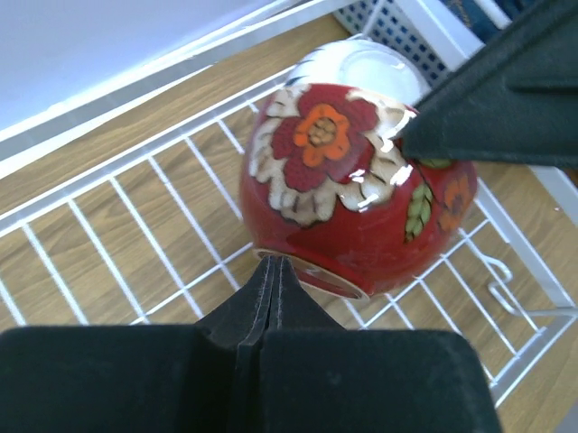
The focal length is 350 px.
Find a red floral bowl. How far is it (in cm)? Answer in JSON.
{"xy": [362, 216], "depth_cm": 12.4}
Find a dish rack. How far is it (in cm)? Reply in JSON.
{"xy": [414, 20], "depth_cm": 23.4}
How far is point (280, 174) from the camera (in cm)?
13.4
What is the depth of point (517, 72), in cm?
10.5
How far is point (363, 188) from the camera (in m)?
0.123
